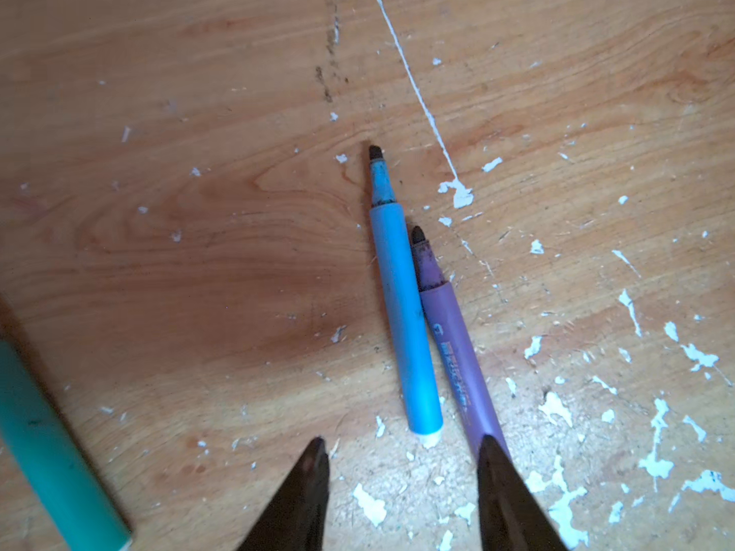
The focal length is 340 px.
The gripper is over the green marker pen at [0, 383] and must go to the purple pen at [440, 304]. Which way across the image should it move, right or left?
Right
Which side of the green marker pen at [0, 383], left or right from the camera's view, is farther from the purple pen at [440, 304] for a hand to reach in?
Left
